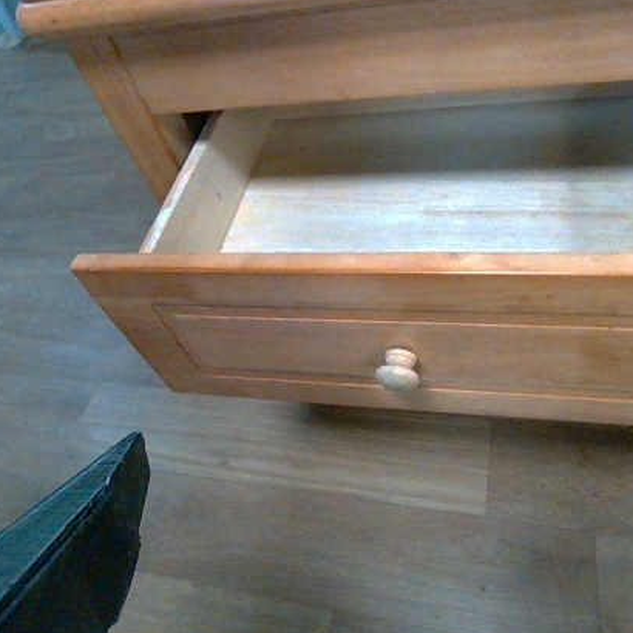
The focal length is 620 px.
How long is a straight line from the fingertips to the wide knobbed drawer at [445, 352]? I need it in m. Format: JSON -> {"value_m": 0.255}
